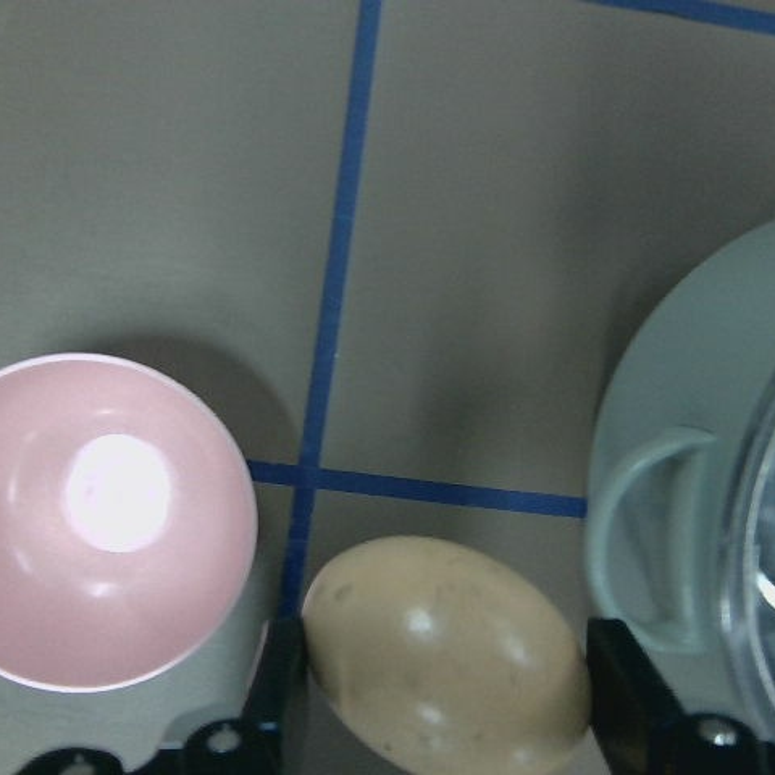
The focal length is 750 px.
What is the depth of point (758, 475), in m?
0.229
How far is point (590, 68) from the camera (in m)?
0.345
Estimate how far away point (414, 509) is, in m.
0.356
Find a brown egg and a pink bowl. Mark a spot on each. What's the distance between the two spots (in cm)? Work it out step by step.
Brown egg: pixel (443, 657), depth: about 14.1 cm
Pink bowl: pixel (78, 504), depth: about 33.6 cm
Difference in the image plane: about 15.0 cm
Depth difference = 33.6 - 14.1 = 19.5 cm
Total distance = sqrt(difference in the image plane^2 + depth difference^2) = sqrt(15.0^2 + 19.5^2) = 24.6 cm
